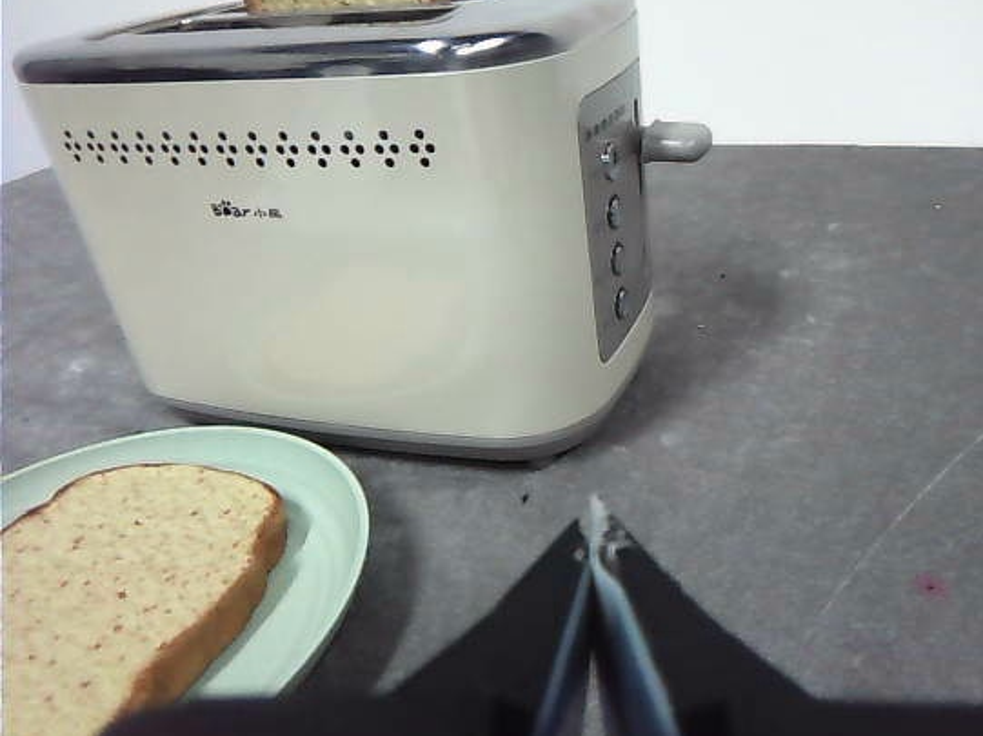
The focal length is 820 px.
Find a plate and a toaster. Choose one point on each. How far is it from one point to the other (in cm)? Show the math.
Plate: pixel (313, 582), depth ≈ 30.5 cm
Toaster: pixel (360, 220), depth ≈ 30.0 cm
Difference across the image ≈ 13.5 cm
Depth difference = 30.5 - 30.0 = 0.5 cm
Total distance = √(difference across the image² + depth difference²) = √(13.5² + 0.5²) = 13.5 cm
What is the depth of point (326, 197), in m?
0.30
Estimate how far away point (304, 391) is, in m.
0.36
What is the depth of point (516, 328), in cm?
31.5
